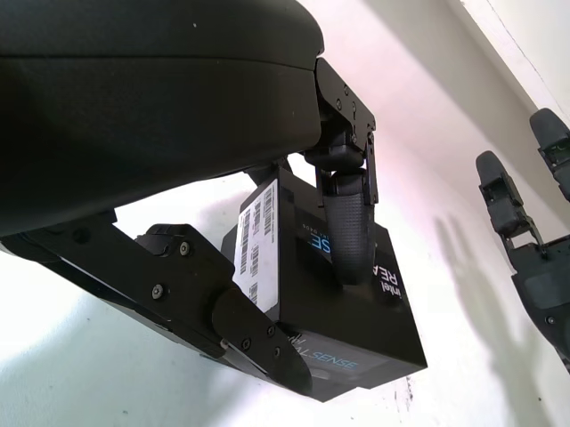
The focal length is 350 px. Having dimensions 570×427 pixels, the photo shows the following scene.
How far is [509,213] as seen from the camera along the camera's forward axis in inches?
11.87

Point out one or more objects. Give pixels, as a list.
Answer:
- box (356, 334)

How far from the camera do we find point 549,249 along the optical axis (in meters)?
0.28

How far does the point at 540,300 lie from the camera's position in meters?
0.27

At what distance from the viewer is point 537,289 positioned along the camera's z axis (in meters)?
0.27

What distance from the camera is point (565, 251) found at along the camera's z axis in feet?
0.88
